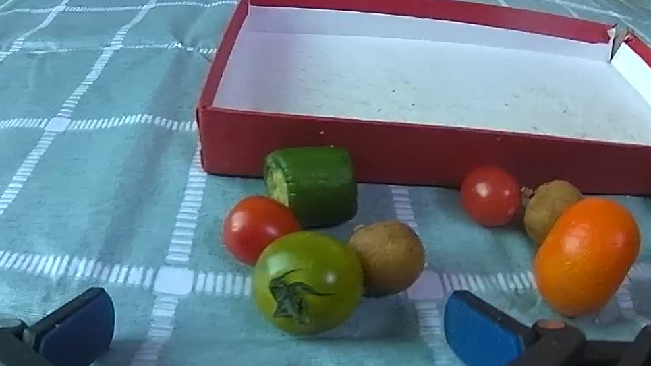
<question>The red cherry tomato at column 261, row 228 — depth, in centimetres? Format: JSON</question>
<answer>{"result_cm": 17.4}</answer>
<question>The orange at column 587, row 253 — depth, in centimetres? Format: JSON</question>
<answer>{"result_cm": 14.2}</answer>
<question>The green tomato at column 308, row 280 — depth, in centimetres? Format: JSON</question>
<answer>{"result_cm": 14.3}</answer>
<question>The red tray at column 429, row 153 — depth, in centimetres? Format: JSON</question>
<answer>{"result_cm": 20.6}</answer>
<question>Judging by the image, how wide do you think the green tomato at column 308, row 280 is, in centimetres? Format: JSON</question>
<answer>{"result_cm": 3.4}</answer>
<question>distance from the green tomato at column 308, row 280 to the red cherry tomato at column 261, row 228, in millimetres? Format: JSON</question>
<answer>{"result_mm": 36}</answer>
